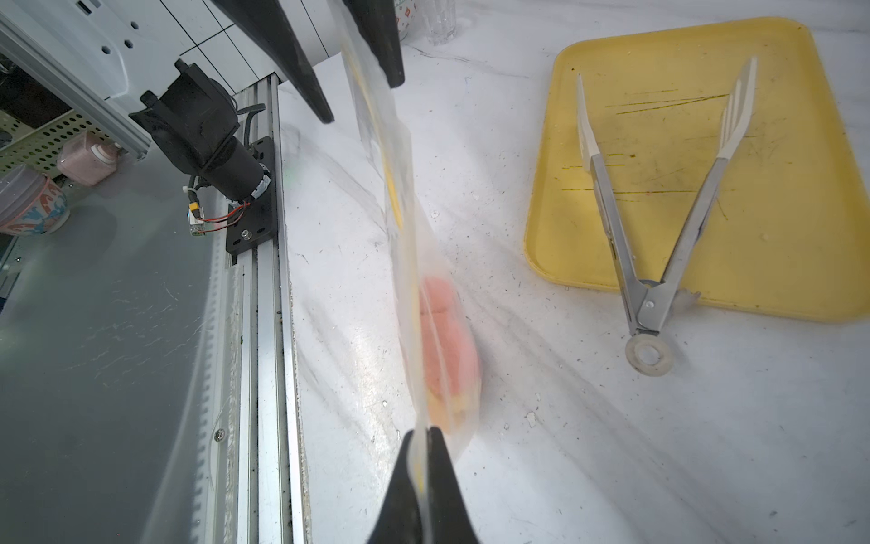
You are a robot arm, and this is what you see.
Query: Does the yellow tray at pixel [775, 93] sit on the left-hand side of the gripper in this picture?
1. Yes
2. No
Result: 2
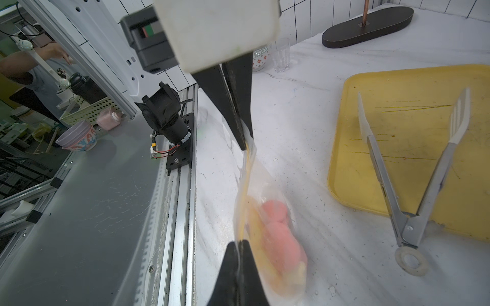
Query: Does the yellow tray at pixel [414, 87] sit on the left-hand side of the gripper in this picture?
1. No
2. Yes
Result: 1
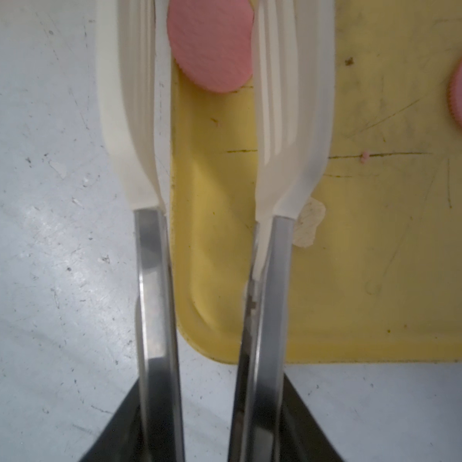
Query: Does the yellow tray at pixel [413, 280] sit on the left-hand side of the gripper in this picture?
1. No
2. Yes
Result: 1
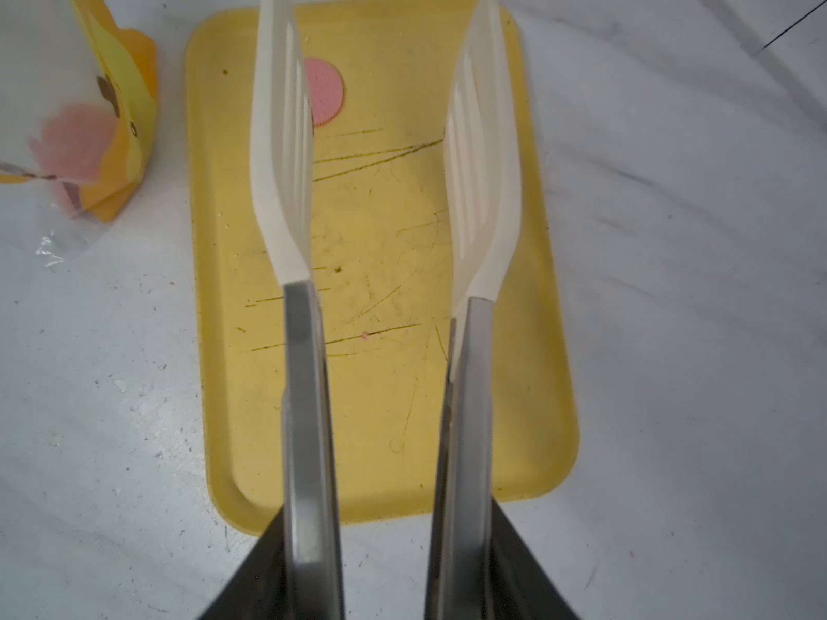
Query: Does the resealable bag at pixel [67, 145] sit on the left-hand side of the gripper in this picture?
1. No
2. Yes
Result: 2
